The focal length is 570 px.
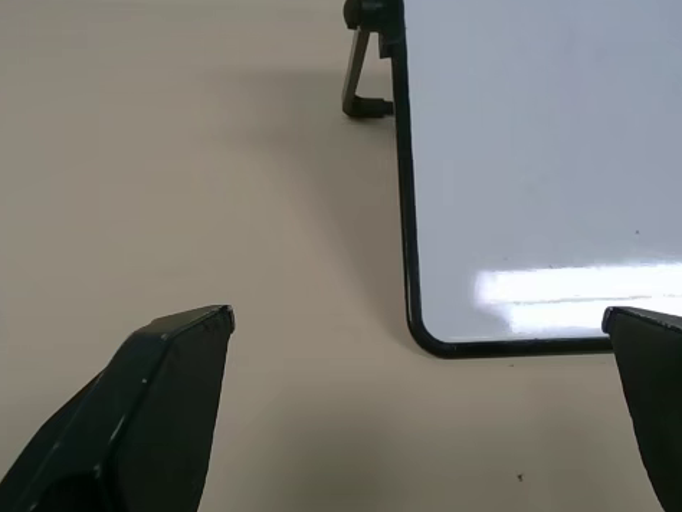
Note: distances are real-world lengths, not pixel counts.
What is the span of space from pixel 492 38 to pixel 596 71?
4.1 cm

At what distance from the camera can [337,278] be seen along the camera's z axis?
0.21 m

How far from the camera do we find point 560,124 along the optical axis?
0.673 ft

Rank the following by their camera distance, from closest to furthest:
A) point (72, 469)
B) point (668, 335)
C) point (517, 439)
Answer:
point (72, 469), point (668, 335), point (517, 439)

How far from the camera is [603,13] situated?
217 millimetres

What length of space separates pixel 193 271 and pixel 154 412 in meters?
0.14

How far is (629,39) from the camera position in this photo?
0.21m

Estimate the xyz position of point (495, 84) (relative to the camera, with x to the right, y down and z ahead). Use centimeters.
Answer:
(5.7, -6.3, 20.7)

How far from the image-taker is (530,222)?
0.20 meters

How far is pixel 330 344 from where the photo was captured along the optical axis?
0.19 meters

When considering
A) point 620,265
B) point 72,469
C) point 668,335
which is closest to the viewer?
point 72,469

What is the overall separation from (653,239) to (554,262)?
3.9 cm

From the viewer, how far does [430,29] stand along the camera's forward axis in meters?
0.21

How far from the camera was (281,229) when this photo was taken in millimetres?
229

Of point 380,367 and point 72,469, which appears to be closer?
point 72,469

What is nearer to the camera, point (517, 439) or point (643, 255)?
point (517, 439)

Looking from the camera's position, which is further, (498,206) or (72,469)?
(498,206)

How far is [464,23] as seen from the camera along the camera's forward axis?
0.21 meters

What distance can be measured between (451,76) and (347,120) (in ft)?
0.29

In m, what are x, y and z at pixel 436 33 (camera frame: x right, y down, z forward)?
(0.035, -0.082, 0.210)

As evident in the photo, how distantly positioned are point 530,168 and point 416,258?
5.3cm

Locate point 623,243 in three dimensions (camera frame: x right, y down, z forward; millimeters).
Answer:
(100, -4, 195)

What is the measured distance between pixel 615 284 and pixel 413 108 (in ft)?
0.31
